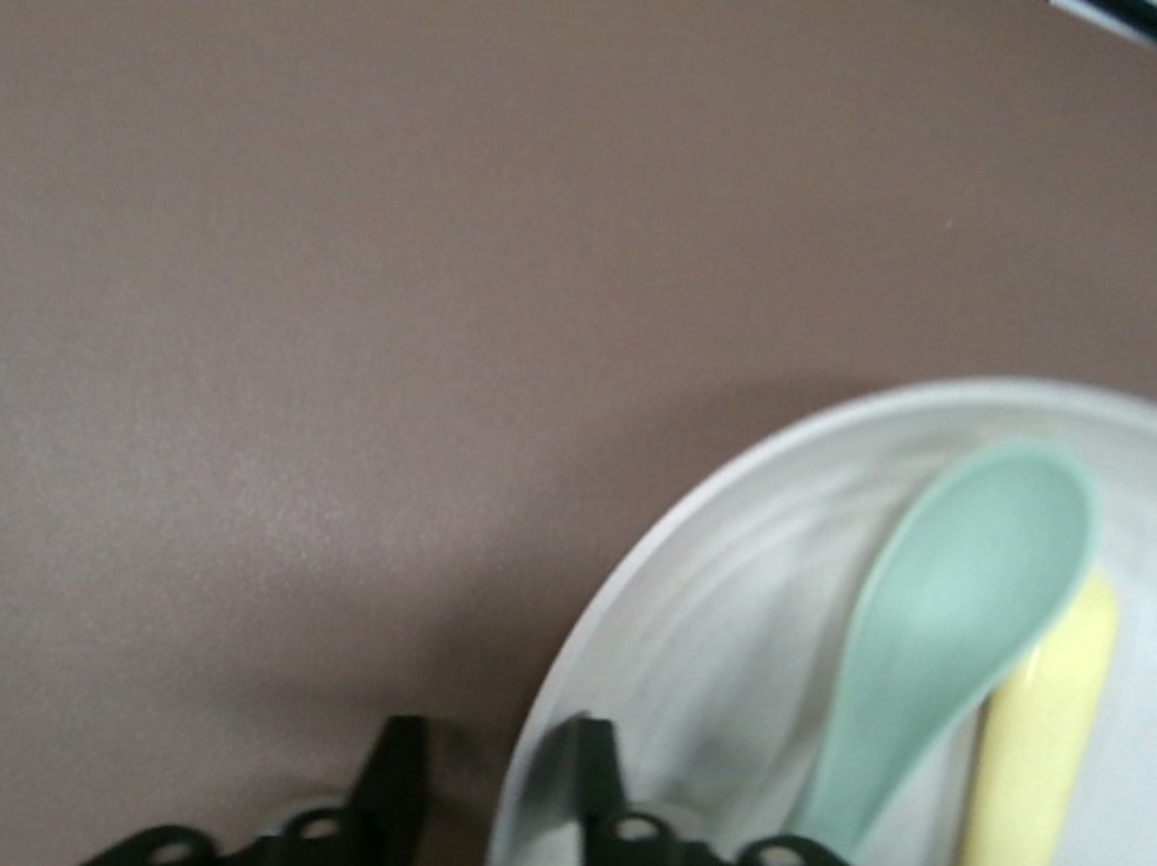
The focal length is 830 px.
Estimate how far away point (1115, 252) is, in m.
0.199
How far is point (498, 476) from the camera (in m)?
0.172
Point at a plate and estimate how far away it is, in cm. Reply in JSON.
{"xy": [711, 606], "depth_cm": 16.3}
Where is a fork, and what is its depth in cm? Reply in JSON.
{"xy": [1032, 798], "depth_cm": 16.0}
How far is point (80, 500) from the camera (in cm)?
16.2
